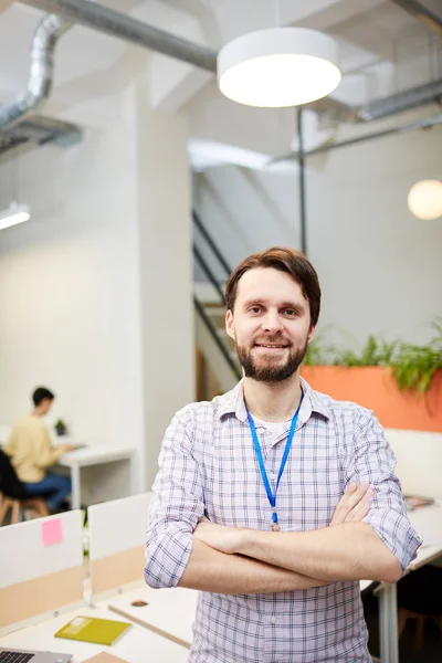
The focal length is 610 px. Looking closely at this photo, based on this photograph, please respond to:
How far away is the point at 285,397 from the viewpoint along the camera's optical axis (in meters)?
1.48

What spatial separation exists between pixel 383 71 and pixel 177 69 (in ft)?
6.68

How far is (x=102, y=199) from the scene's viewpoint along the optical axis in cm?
539

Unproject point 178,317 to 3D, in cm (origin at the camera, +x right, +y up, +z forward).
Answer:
(-37, 12, 529)

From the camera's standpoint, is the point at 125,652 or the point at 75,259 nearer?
the point at 125,652

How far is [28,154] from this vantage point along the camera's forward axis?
6426 millimetres

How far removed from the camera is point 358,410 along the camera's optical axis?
1.52 metres

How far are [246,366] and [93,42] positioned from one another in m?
4.44

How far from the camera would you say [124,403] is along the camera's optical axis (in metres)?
5.25

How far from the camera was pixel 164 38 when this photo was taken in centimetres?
386

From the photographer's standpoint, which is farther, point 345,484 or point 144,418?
point 144,418

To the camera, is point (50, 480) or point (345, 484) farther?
point (50, 480)

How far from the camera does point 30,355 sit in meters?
6.57

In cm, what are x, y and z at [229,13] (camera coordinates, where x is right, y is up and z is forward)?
(6, 232, 448)

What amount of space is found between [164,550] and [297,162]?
19.5 feet

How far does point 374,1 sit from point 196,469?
3567 millimetres

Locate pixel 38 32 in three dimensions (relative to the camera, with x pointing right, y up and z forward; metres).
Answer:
(-1.21, 1.98, 4.06)

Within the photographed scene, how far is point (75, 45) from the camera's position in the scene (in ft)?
16.3

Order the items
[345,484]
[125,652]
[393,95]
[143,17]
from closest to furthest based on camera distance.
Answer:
1. [345,484]
2. [125,652]
3. [143,17]
4. [393,95]

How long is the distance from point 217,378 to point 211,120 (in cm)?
279

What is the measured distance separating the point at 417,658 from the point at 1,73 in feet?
16.4

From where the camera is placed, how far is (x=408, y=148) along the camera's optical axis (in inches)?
235

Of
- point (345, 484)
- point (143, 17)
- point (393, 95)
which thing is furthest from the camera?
point (393, 95)
